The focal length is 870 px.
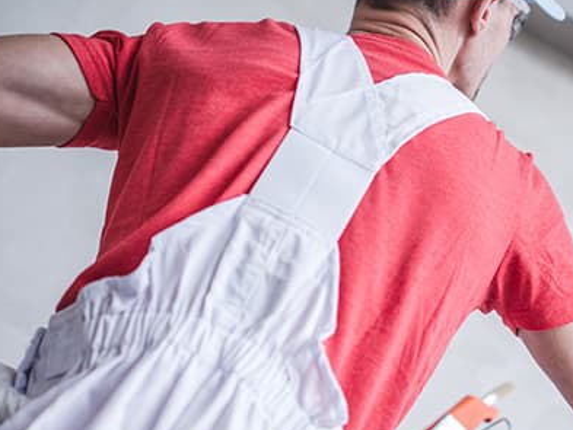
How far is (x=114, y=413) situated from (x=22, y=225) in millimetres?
1111

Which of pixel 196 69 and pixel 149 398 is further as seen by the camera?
pixel 196 69

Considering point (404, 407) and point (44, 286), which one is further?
point (44, 286)

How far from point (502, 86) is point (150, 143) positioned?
1480 millimetres

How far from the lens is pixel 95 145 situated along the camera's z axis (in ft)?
3.35

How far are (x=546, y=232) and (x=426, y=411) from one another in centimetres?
89

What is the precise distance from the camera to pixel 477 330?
1821mm

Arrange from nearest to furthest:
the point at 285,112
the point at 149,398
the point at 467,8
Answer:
the point at 149,398 → the point at 285,112 → the point at 467,8

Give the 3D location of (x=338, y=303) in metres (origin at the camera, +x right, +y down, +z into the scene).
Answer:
(0.05, 0.08, 0.76)

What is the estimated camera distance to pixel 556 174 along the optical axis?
2.07 meters

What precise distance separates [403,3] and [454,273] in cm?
40

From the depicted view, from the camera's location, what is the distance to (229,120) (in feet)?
2.78

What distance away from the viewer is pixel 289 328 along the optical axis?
2.45 ft

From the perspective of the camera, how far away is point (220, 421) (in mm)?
703

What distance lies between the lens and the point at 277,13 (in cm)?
207

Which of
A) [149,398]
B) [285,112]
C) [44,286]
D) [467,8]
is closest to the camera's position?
[149,398]

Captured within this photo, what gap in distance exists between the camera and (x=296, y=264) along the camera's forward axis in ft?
2.47

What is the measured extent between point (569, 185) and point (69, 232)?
116cm

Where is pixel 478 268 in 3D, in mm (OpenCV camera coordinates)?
(188, 53, 835)

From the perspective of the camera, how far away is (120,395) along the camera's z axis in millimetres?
689

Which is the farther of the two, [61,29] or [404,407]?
[61,29]

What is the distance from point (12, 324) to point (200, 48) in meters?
0.91

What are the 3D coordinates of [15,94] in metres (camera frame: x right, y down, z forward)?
(-0.28, -0.12, 0.92)
